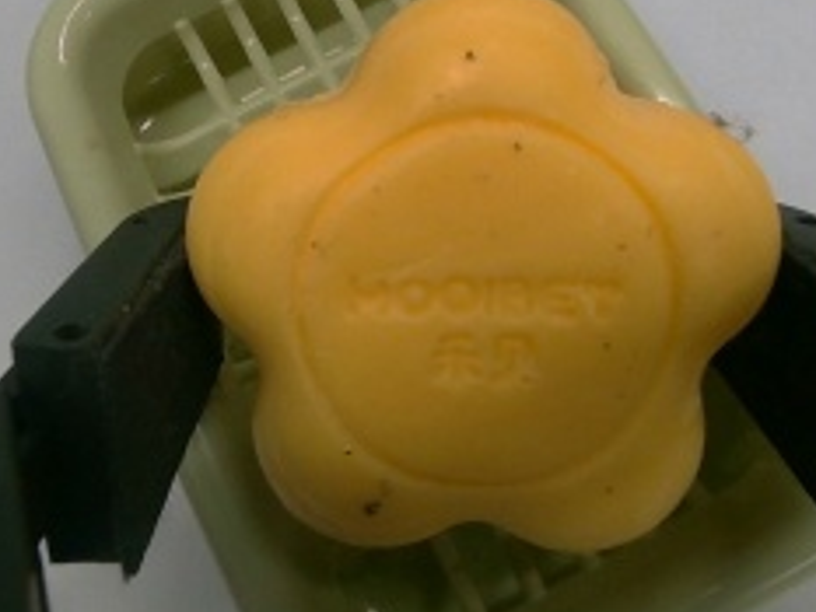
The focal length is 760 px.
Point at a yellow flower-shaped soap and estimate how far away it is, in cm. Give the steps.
Pixel: (485, 229)
Edge pixels: (300, 517), (626, 97)
Size in the image = √((626 - 300)² + (517 - 97)²) = 532 px
Physical size ≈ 5.1 cm
Distance = focal length · physical size / size in the image = 760 · 5.1 / 532 = 7.3 cm
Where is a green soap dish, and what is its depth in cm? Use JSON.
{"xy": [211, 26], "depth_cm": 12.7}
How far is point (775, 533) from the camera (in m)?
0.09
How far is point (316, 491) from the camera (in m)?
0.07
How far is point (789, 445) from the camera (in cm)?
8.3
